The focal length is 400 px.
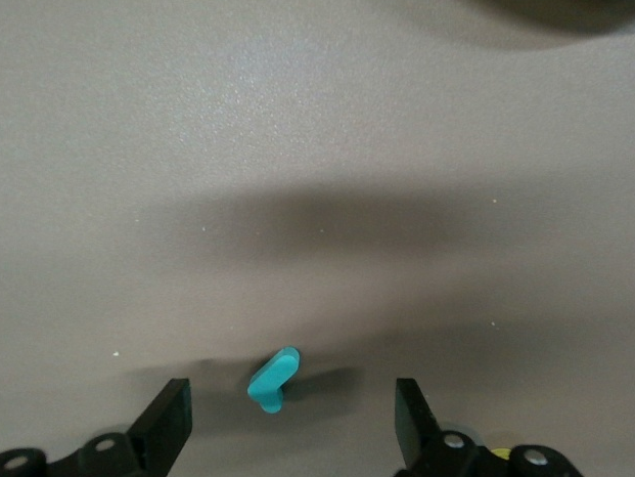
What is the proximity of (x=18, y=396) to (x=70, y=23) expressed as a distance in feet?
0.506

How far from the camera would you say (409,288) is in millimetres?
162

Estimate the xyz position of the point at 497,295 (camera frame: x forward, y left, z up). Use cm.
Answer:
(16.3, -7.4, -2.3)

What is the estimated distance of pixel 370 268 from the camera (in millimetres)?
161

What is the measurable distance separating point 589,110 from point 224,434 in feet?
0.656

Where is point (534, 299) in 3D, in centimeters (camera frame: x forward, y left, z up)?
(16.3, -9.0, -2.5)

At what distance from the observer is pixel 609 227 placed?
15.8 cm

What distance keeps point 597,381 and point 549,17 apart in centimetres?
15.0

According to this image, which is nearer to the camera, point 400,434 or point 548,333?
point 400,434

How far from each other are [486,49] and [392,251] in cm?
8.3

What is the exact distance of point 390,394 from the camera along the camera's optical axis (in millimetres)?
171

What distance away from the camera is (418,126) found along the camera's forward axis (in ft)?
0.493

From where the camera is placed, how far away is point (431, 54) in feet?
0.477

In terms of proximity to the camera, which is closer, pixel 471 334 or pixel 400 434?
pixel 400 434

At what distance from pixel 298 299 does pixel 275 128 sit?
68mm

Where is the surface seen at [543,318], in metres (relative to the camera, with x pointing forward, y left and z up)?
(0.165, -0.095, -0.034)

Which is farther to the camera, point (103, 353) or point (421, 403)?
point (103, 353)

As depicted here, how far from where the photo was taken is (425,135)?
15.1cm

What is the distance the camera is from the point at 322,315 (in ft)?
0.539

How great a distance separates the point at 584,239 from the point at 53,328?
0.727 ft

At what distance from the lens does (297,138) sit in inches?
5.94
